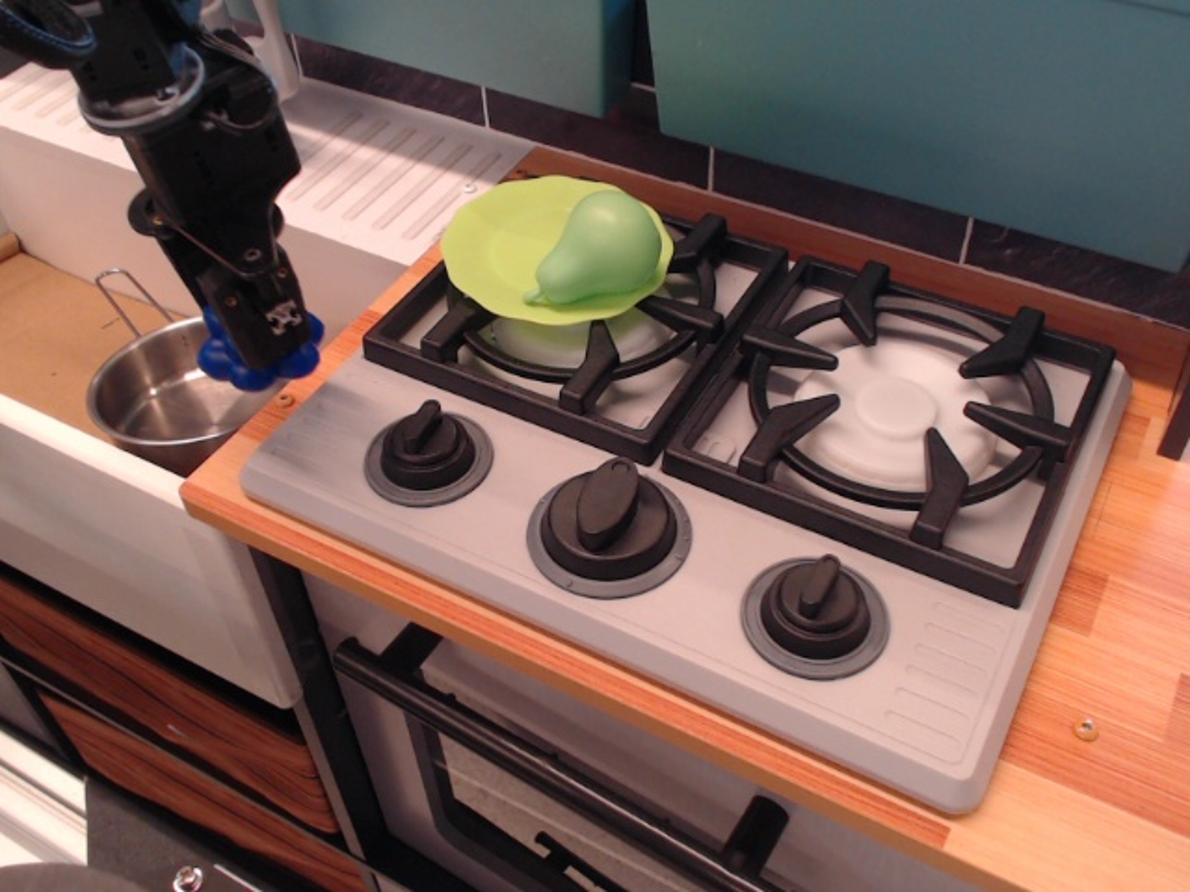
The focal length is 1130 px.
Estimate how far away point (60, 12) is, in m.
0.320
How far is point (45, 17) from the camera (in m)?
0.319
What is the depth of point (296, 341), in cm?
42.9
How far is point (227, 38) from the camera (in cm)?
36.7
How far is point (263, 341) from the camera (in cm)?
41.7
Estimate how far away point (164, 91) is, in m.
0.342
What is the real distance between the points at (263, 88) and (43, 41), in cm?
6.4
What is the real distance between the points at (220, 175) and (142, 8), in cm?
6.3
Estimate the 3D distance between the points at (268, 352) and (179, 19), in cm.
12.9
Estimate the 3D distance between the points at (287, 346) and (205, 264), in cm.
4.7
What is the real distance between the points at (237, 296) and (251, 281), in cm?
2.2
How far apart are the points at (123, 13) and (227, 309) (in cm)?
10.1
